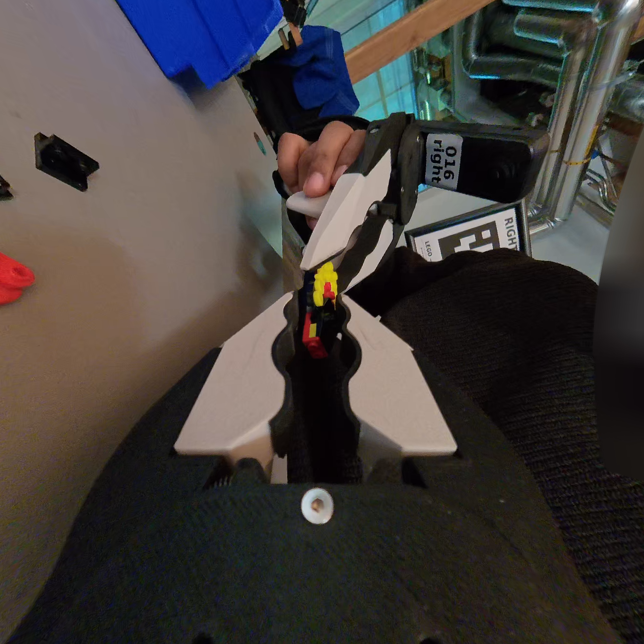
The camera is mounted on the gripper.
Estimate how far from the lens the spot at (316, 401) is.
The camera sees the spot at (316, 401) at a depth of 234 mm.
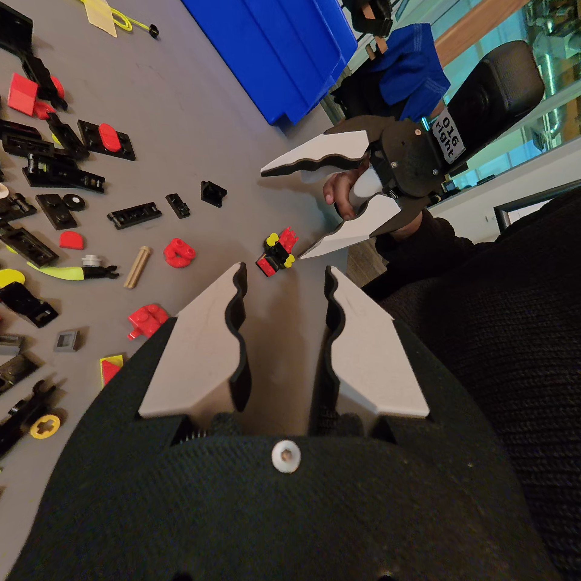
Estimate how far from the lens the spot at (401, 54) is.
The camera sees the spot at (401, 54) at a depth of 1868 mm.
